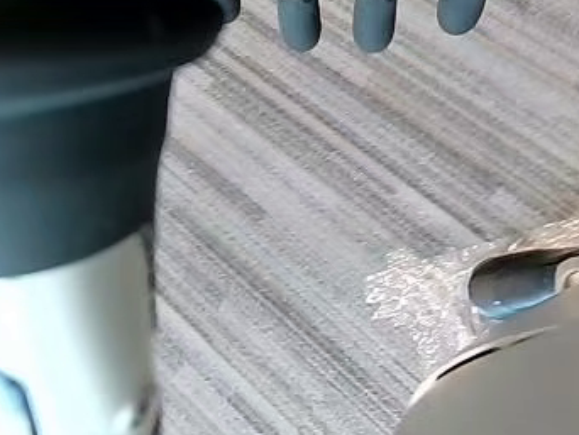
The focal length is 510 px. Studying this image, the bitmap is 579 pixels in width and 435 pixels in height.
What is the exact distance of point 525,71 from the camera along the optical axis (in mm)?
520

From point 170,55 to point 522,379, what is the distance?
132 mm

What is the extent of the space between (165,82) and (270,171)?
572mm

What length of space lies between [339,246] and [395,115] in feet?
0.538

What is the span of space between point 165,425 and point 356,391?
0.817 feet

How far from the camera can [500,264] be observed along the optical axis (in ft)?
1.704

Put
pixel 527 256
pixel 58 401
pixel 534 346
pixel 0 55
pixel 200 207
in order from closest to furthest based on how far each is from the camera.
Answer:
1. pixel 0 55
2. pixel 58 401
3. pixel 534 346
4. pixel 527 256
5. pixel 200 207

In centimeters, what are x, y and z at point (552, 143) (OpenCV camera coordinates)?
(27.7, -7.8, 50.9)

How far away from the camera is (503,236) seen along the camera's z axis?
1.726 feet

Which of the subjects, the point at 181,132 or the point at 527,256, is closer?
the point at 527,256

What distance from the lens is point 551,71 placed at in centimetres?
51.1

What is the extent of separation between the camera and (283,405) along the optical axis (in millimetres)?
622

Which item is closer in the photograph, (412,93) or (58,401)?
(58,401)

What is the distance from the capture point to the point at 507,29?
528mm

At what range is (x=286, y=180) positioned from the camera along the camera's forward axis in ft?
2.035

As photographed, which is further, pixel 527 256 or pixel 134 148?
pixel 527 256

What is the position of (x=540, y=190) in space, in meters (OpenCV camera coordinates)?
(0.263, -0.028, 0.513)

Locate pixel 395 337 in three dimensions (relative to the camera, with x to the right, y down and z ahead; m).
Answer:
(0.118, 0.132, 0.570)

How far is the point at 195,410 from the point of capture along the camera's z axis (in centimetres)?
66.3

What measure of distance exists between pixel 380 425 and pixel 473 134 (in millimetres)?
336

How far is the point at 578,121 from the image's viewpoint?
501mm

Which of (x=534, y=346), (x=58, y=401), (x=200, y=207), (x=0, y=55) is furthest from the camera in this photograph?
(x=200, y=207)

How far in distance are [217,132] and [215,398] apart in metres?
0.326
